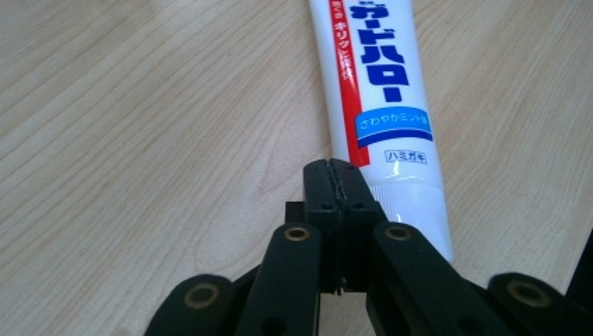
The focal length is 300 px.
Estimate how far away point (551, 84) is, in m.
0.163
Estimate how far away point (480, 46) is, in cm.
16.9
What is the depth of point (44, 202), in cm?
13.0
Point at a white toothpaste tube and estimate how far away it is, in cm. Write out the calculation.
Position in the image: (381, 105)
Endpoints: (332, 138), (430, 122)
Size in the image = √((430 - 332)² + (138 - 122)²) = 99 px
Actual size ≈ 3.9 cm
Distance = focal length · actual size / size in the image = 300 · 3.9 / 99 = 11.8 cm
